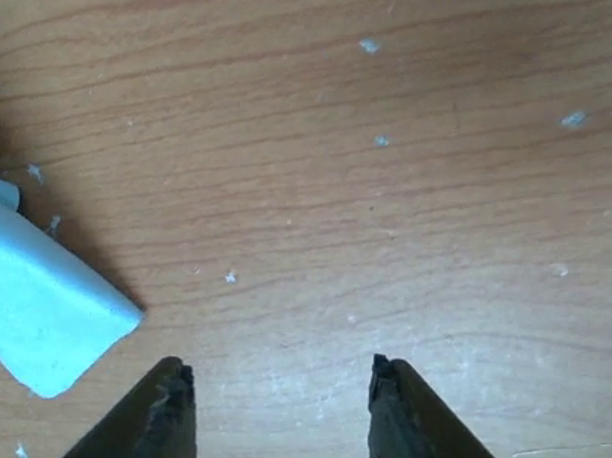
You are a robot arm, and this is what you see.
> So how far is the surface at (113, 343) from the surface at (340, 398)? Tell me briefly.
~75 mm
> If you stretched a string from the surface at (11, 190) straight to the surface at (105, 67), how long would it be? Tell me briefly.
55 mm or so.
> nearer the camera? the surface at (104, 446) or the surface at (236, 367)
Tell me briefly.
Looks like the surface at (104, 446).
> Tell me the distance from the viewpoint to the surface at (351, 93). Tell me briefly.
144 mm, roughly.
